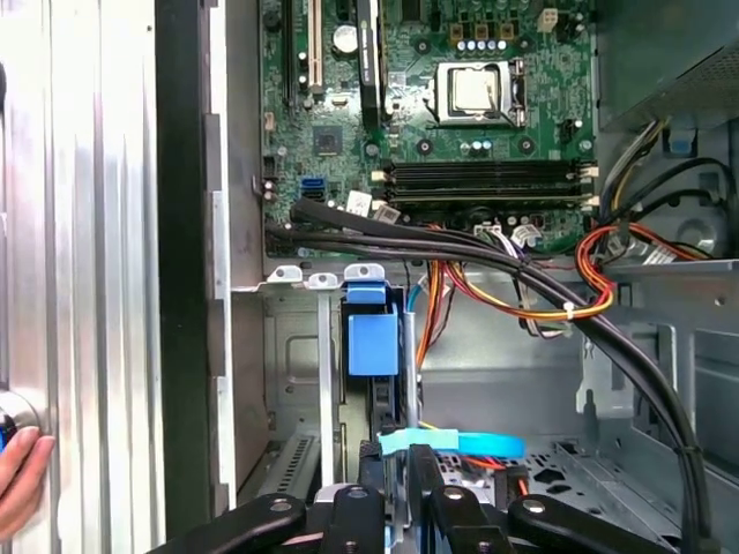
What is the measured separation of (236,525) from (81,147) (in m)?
0.366

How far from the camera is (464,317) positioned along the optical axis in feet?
1.155

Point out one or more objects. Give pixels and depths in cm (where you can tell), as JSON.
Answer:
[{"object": "light-blue cable", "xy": [449, 442]}, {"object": "disk", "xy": [375, 346], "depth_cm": 19.6}]

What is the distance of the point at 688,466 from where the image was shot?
8.39 inches

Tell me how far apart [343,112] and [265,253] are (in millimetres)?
119

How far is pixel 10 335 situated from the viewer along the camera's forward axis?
1.171 ft

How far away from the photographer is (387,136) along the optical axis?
0.336m

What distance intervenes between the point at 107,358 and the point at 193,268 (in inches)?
9.17

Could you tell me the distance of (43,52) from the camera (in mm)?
357

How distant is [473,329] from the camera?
35.2 cm

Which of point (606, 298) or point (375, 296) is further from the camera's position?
point (606, 298)

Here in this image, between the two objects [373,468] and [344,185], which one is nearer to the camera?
[373,468]

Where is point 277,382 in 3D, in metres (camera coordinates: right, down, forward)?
(-0.071, 0.076, 0.349)

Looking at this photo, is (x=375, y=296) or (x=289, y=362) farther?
(x=289, y=362)

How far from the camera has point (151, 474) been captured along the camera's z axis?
36.1 cm

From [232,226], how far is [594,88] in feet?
0.922

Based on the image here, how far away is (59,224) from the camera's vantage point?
35.6 cm

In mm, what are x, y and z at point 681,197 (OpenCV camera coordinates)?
(237, -64, 343)
